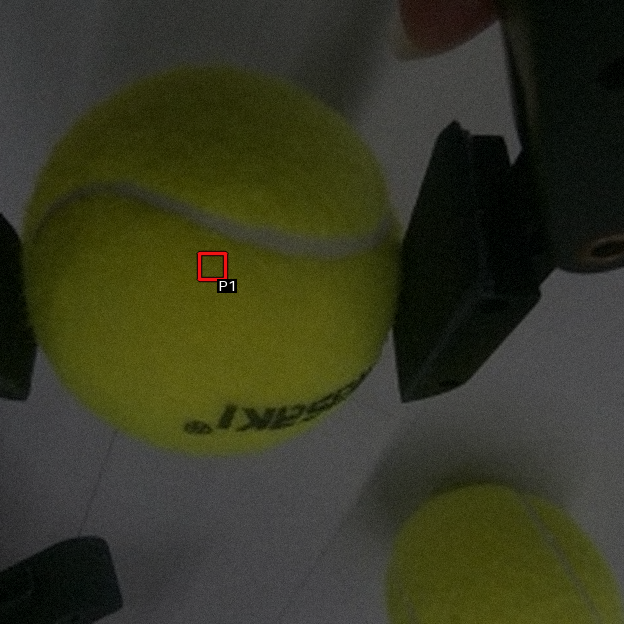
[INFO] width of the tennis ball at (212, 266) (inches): 2.4
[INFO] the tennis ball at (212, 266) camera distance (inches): 3.0
